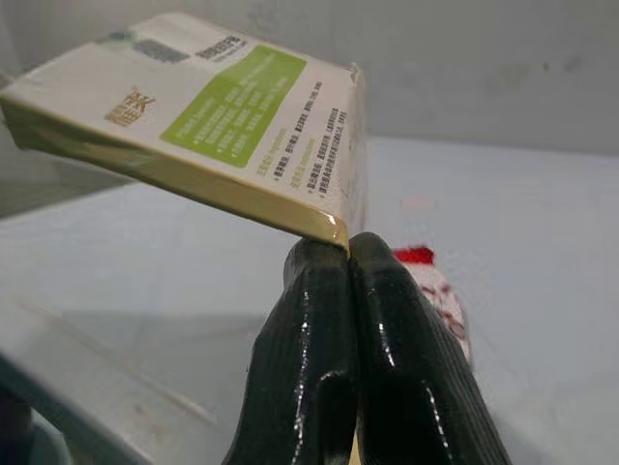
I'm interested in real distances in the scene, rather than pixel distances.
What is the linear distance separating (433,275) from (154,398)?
0.192 metres

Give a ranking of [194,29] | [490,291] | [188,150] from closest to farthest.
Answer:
[188,150] → [194,29] → [490,291]

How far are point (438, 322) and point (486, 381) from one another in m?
0.182

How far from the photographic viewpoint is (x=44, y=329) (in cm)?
26.7

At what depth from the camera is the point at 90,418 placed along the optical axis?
204 mm

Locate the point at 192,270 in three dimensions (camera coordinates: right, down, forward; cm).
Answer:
(-10.1, 3.8, 33.8)

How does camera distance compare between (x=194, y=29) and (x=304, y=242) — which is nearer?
(x=304, y=242)

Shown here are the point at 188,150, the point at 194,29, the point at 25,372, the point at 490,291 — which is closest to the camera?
the point at 188,150

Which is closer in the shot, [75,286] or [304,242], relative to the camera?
[304,242]

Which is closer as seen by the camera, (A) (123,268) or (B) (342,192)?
(B) (342,192)

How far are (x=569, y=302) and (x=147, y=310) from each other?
312mm

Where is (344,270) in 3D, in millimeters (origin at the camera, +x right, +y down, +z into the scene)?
(7, 9, 79)

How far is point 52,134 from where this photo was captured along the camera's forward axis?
0.091 metres

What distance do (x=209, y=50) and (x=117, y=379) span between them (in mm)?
187

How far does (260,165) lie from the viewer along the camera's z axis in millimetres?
103

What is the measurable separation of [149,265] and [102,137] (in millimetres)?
276

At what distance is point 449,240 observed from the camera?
0.389 m

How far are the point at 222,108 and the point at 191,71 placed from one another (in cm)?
2.6

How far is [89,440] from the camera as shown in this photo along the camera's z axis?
0.205m

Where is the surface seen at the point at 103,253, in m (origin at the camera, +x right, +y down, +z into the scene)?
(-0.196, 0.025, 0.372)

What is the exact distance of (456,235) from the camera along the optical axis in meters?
0.398

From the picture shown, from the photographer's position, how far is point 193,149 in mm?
99

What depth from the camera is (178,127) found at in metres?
0.105
